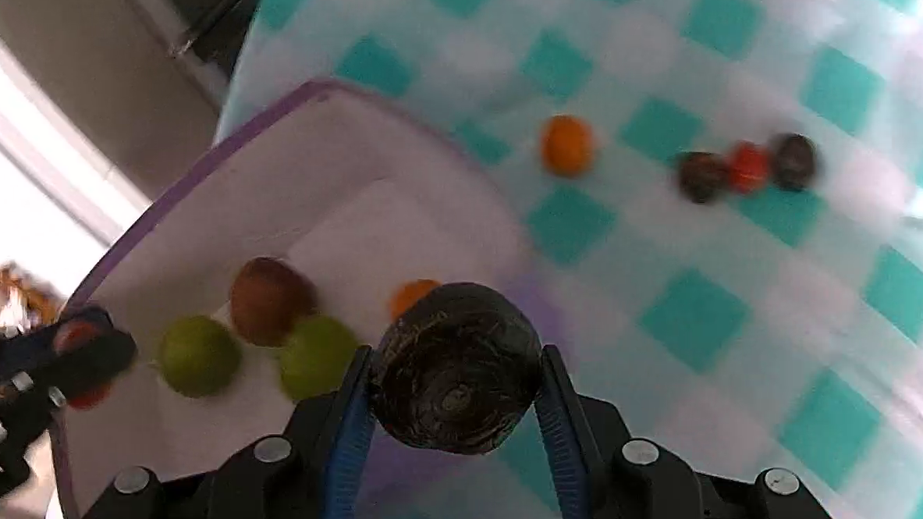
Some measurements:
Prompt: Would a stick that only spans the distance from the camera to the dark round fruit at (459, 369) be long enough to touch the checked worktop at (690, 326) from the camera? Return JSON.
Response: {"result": "no"}

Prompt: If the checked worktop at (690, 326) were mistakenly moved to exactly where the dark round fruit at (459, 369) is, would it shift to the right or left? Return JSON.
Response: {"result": "left"}

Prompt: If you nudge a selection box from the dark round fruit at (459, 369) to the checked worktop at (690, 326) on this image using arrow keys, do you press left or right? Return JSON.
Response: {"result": "right"}

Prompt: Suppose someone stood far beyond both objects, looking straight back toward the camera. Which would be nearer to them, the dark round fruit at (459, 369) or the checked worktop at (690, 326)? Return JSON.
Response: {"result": "the checked worktop"}

